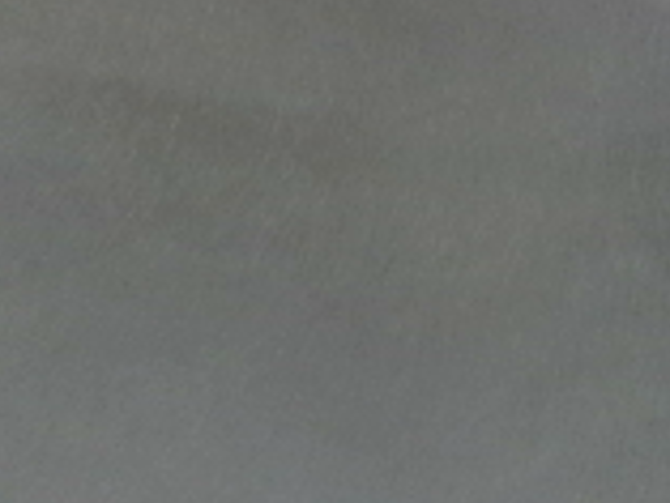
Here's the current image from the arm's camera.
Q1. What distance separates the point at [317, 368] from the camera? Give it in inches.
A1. 13.9 in.

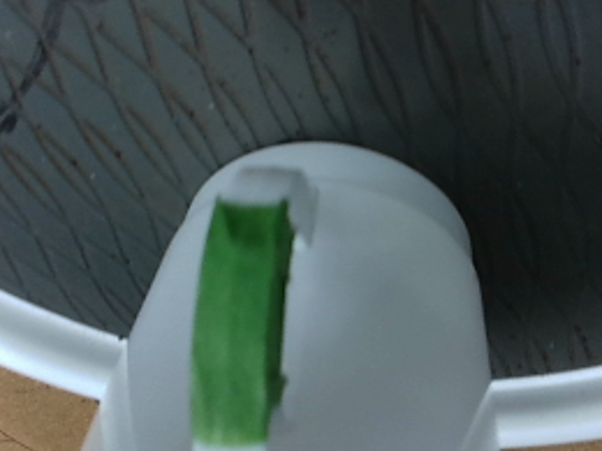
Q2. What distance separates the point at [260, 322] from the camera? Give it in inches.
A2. 2.7 in.

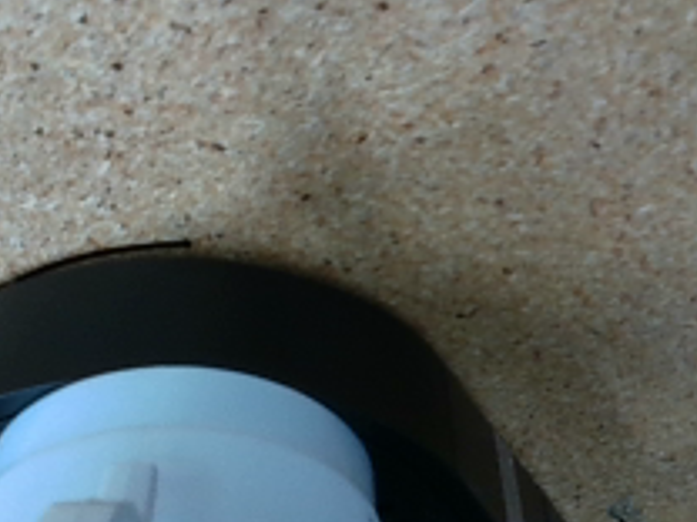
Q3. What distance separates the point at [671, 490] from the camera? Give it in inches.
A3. 9.3 in.

